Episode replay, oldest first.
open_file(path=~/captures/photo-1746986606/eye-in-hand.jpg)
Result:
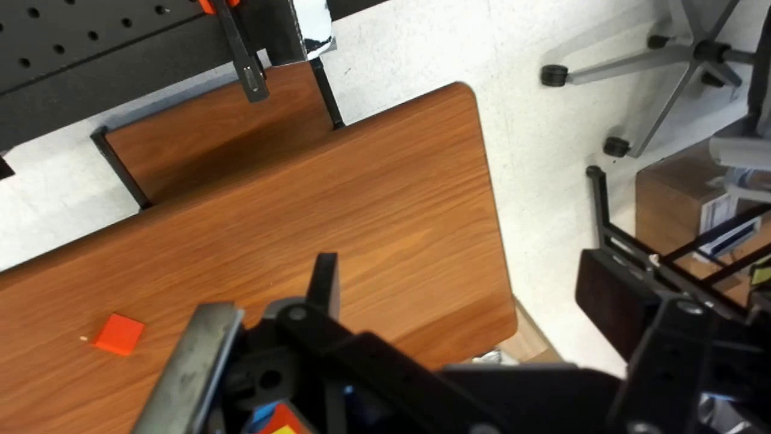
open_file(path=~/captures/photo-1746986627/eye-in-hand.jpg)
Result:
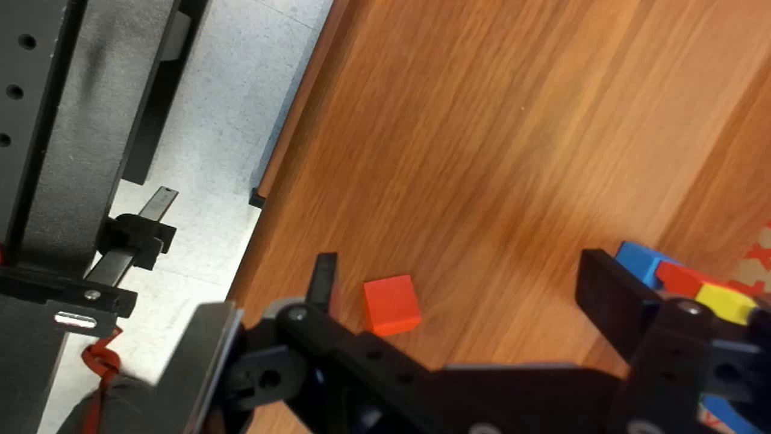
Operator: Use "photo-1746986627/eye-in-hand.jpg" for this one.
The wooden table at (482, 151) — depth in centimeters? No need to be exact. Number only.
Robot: 25
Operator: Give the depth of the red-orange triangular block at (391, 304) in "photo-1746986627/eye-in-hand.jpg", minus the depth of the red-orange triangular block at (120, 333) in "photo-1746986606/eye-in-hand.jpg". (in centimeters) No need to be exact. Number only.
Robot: -12
